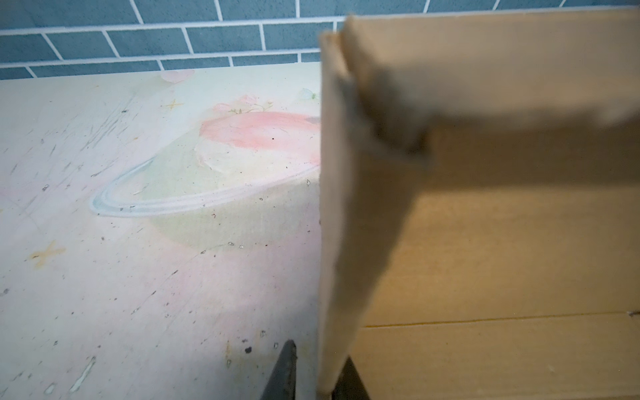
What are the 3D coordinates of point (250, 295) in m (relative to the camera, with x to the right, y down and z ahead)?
(-0.042, 0.050, 0.156)

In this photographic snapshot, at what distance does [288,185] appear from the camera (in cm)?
21.8

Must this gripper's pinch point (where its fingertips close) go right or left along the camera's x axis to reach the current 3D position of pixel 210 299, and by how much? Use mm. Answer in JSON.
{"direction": "left", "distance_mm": 69}

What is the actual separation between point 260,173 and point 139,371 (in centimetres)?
16.7

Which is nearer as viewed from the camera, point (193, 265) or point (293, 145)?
point (193, 265)

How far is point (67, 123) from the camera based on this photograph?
0.29 meters

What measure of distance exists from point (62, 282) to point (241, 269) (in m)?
0.13

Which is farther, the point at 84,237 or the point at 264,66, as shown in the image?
the point at 264,66

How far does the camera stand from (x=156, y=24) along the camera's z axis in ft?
1.20

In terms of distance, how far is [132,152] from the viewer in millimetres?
253

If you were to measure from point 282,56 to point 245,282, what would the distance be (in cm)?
41.3

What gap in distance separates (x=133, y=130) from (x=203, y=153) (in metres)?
0.11

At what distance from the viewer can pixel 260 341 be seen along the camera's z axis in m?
0.14

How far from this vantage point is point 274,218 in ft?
0.64

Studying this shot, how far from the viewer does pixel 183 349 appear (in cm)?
13.8

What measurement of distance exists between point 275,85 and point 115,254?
29.3cm

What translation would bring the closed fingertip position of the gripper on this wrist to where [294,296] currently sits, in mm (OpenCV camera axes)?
(-11, -1, 61)

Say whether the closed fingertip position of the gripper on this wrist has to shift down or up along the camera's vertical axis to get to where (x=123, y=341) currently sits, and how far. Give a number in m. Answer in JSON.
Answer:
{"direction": "down", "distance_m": 0.021}

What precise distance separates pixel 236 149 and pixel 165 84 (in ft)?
0.70

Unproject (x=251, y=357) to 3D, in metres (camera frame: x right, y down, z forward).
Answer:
(-0.036, 0.077, 0.134)

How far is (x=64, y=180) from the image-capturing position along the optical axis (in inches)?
8.98

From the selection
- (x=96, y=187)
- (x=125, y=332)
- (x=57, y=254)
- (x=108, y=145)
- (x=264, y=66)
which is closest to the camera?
(x=125, y=332)

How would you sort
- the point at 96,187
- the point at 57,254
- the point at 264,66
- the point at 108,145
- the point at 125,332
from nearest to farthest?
the point at 125,332 → the point at 57,254 → the point at 96,187 → the point at 108,145 → the point at 264,66

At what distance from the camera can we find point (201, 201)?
209 millimetres

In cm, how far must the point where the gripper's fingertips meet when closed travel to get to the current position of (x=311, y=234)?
9.8

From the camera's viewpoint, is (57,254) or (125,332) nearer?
(125,332)

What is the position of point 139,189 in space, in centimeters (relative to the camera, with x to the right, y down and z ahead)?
(-16.7, -2.7, 21.8)
